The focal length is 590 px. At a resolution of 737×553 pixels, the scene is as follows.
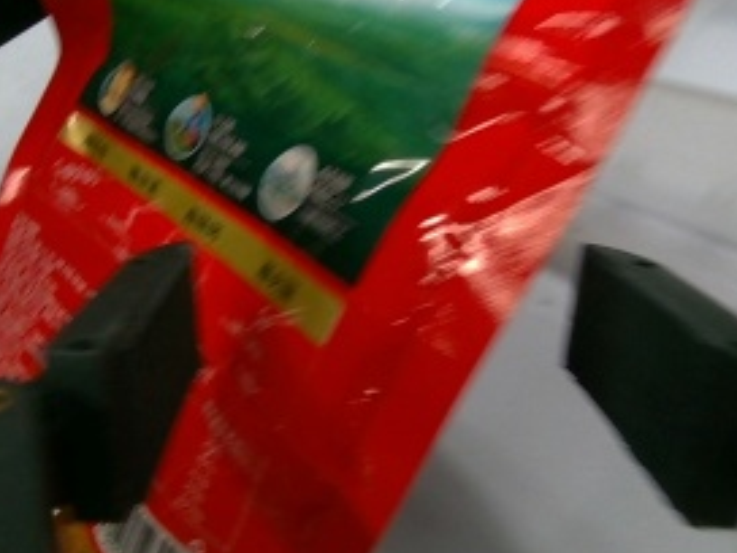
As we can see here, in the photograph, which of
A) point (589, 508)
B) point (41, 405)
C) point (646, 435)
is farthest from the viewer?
point (589, 508)

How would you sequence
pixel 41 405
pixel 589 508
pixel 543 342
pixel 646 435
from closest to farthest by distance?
1. pixel 41 405
2. pixel 646 435
3. pixel 589 508
4. pixel 543 342

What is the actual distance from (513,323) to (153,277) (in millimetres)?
114

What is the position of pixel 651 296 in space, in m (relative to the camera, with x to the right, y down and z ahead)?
(0.039, 0.003, 0.084)

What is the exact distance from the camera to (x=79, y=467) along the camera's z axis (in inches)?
2.56

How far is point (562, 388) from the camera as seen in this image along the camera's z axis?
6.06 inches

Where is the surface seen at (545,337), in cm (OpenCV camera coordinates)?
(4.8, 1.6, 16.4)

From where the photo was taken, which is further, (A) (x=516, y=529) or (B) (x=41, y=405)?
(A) (x=516, y=529)

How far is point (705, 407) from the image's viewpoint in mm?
75

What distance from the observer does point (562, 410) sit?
150 mm

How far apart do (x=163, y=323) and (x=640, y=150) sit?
129 mm

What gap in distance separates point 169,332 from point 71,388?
1.8 cm

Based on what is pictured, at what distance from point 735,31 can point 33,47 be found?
412mm

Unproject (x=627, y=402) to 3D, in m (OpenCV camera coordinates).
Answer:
(0.038, 0.019, 0.090)

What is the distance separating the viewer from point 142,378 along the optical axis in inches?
2.76

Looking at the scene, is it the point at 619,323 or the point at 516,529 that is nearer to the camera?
the point at 619,323

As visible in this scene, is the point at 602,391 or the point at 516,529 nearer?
the point at 602,391

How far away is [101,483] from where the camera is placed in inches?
2.58

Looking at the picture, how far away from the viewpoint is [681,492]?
79 millimetres

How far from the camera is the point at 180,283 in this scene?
0.08m

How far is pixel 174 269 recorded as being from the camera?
0.08 metres

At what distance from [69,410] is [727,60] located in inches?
9.20
